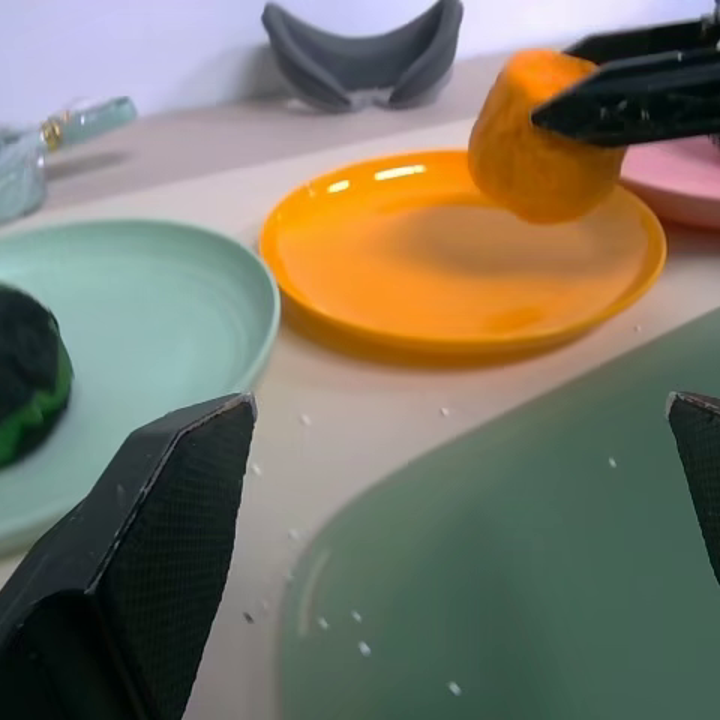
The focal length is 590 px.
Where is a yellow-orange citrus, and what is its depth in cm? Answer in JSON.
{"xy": [539, 135], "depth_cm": 22.8}
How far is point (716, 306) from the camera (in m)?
0.261
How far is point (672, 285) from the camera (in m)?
0.279
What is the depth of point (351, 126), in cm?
50.1
